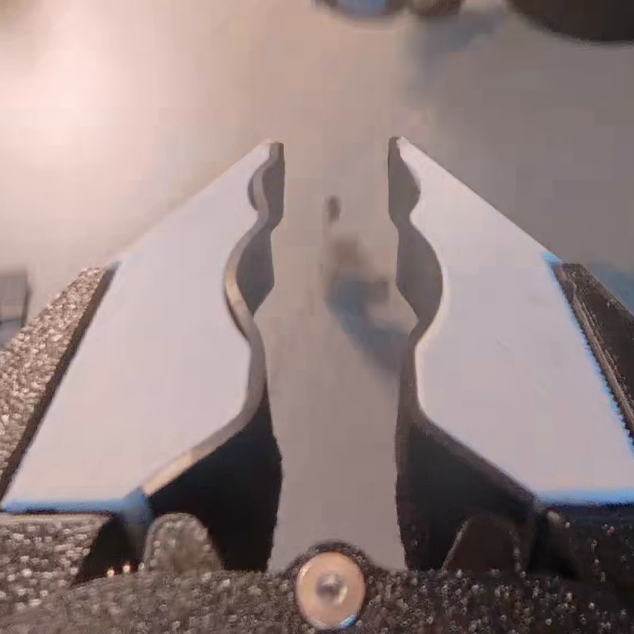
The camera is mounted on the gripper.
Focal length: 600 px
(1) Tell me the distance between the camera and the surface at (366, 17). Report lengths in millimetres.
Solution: 171 millimetres
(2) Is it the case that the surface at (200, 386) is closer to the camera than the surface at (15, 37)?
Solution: yes
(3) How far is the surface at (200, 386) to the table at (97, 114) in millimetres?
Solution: 222 millimetres
